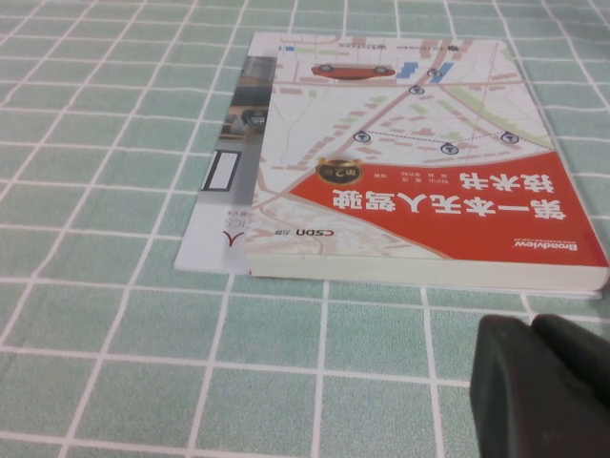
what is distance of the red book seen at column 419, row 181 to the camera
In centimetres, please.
The depth is 33.5 centimetres.
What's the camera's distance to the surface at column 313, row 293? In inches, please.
That's 11.8 inches.
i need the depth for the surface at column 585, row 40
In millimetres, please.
About 503 millimetres from the camera.
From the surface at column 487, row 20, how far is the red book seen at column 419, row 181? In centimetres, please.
It comes to 28.1 centimetres.
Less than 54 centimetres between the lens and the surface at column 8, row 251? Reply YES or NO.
YES
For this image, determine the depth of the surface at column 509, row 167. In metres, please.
0.344 metres from the camera.
